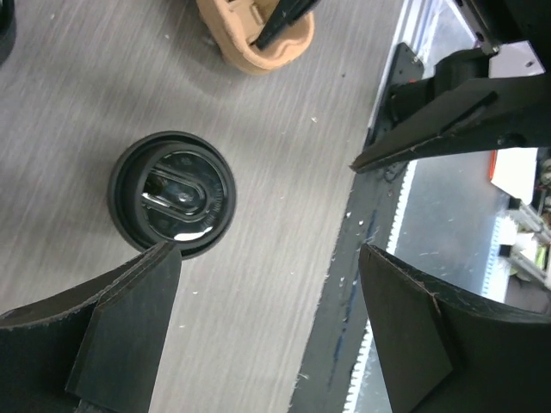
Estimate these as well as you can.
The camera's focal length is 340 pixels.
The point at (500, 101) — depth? 13.3 centimeters
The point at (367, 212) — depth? 49.3 centimeters
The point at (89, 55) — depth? 28.1 centimeters
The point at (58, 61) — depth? 26.8 centimeters
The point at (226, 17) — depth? 28.1 centimeters
